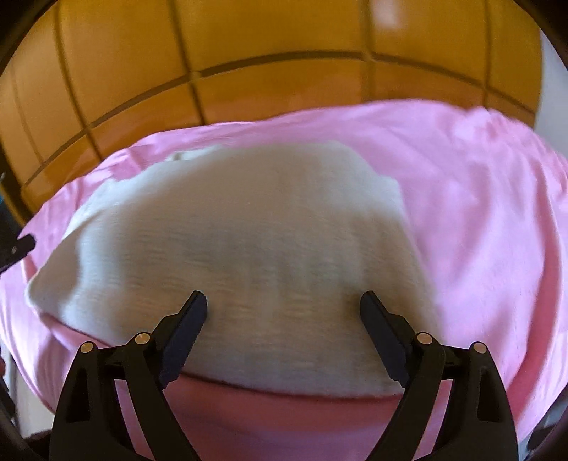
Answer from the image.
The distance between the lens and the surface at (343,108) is 36.4 centimetres.
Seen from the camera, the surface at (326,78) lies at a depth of 37.2 centimetres.
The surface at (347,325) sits 10.3 centimetres from the camera.
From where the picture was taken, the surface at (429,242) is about 18.0 centimetres away.
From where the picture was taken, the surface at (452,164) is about 25.1 centimetres away.
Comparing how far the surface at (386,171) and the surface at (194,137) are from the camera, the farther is the surface at (194,137).
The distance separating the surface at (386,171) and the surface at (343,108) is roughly 20.5 centimetres.
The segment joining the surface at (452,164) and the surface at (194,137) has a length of 50.3 centimetres.
